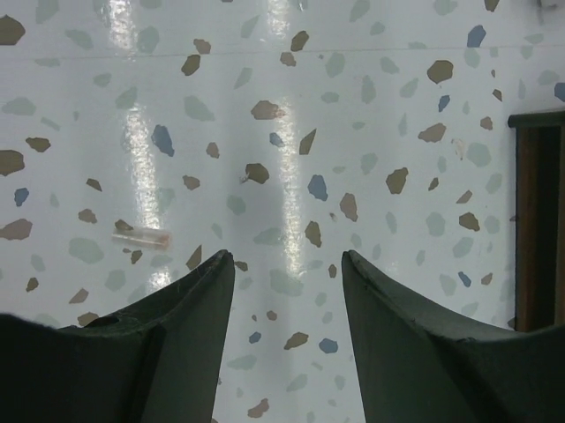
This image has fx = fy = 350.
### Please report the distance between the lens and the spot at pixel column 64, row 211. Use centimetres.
around 21.0 centimetres

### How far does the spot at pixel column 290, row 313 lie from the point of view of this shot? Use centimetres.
around 25.1 centimetres

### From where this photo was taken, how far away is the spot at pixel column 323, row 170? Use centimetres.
around 23.2 centimetres

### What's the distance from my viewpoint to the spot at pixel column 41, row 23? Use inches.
around 7.4 inches

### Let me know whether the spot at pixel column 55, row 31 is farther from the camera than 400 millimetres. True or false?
false

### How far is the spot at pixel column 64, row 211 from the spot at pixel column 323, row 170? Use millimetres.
around 164 millimetres

